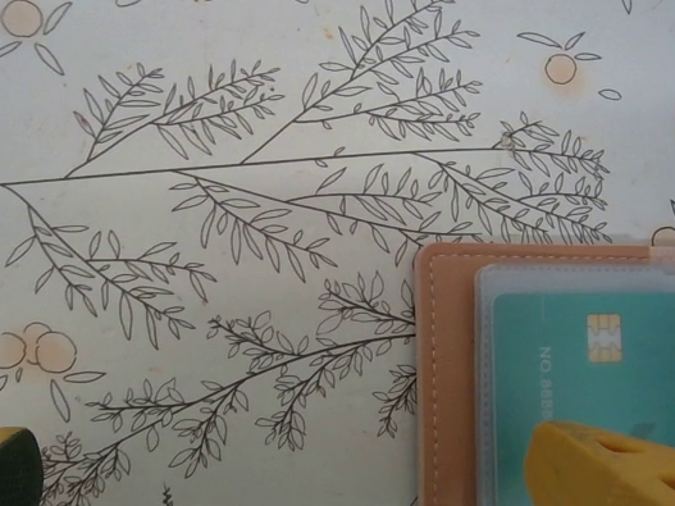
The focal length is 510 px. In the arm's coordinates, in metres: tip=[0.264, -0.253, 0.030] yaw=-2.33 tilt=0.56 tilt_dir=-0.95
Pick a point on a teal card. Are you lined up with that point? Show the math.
Teal card: at (593, 359)
Where the gripper would land: (270, 425)
Offset right in the picture ~ 0.075 m
Offset up in the picture ~ 0.014 m
Picture right, in the arm's axes = (cos(yaw), sin(yaw)) = (cos(-2.33), sin(-2.33)) = (-0.688, -0.725)
Picture up, in the arm's axes = (-sin(yaw), cos(yaw)) = (0.725, -0.688)
Move = offset right * picture right + offset up * picture up = 0.075 * (-0.688, -0.725) + 0.014 * (0.725, -0.688) = (-0.041, -0.064) m
New position = tip + move = (0.264, -0.253) + (-0.041, -0.064) = (0.223, -0.317) m
Length of the move = sqrt((-0.041)**2 + (-0.064)**2) = 0.076 m
Lined up (within 0.02 m)? 0.076 >= 0.02, so no
